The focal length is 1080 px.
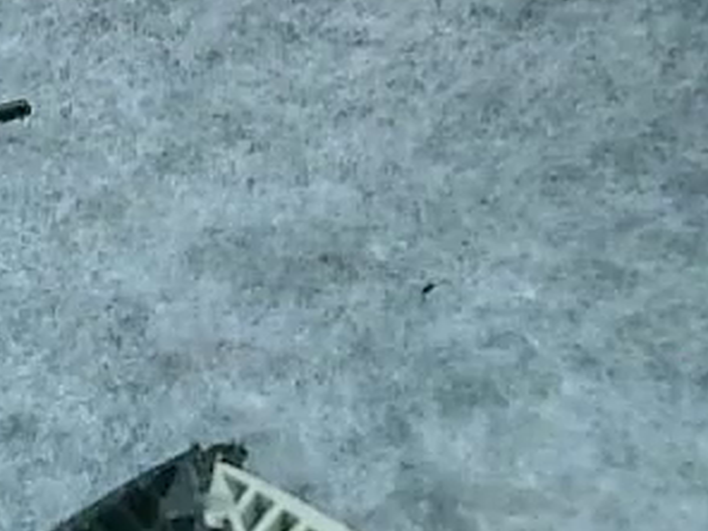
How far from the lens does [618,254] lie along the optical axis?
0.148 meters

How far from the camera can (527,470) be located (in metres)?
0.139

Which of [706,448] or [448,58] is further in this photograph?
[448,58]

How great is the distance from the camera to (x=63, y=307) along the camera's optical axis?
6.03 inches

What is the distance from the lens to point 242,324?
0.149 m

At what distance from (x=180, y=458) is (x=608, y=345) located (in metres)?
0.057

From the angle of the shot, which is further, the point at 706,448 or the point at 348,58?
the point at 348,58

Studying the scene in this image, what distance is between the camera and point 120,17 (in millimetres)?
169

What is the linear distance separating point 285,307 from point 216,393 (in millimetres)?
15

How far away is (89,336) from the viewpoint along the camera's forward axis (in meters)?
0.151

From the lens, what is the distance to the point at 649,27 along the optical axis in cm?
15.9

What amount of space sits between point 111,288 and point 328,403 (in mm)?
36

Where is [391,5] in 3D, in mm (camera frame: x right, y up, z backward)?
(5, 38, -164)

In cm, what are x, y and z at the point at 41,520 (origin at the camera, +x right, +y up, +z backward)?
(-4.3, -3.5, -14.3)

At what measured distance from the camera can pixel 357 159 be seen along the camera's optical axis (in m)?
0.156

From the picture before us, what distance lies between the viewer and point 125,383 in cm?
14.8

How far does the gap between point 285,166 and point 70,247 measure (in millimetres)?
34

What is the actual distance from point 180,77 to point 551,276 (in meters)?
0.063

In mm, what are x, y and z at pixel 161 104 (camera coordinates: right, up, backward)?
(-29, 25, -163)
